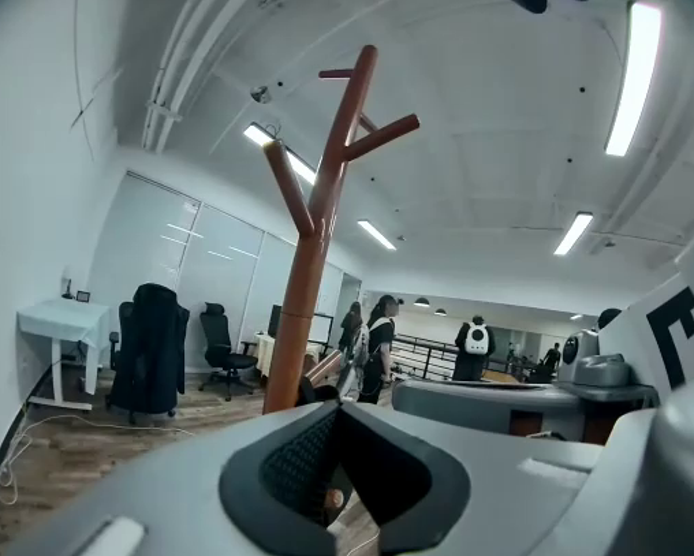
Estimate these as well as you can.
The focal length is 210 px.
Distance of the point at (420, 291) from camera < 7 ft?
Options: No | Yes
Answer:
No
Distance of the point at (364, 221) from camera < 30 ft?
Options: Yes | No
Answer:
Yes
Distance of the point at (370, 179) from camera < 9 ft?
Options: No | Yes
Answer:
No
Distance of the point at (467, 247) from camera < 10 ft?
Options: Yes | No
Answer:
No
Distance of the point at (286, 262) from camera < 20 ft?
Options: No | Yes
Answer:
Yes
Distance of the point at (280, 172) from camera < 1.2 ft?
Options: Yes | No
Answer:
Yes
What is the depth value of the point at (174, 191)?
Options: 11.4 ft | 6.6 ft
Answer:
6.6 ft
